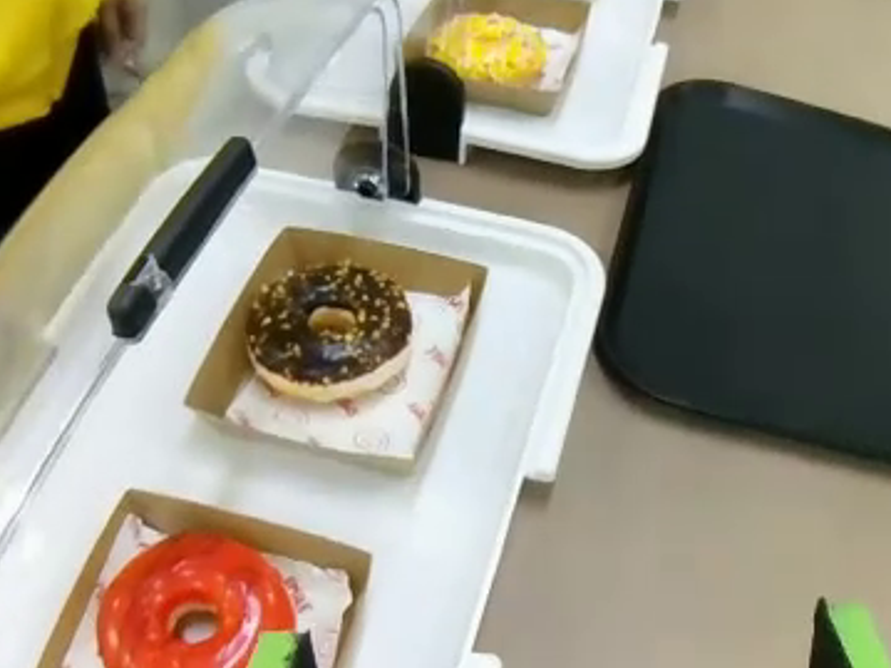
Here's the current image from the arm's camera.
I'm trying to tell which is farther from the camera, the chocolate donut at (333, 324) or the black tray at (797, 299).
1: the chocolate donut 2: the black tray
2
Could you tell me the width of the chocolate donut at (333, 324)?
1: 2.6 centimetres 2: 9.2 centimetres 3: 4.9 centimetres 4: 1.4 centimetres
2
distance from the chocolate donut at (333, 324) to the shallow brown cardboard holder at (167, 515)?
1: 14.3 centimetres 2: 8.1 centimetres
1
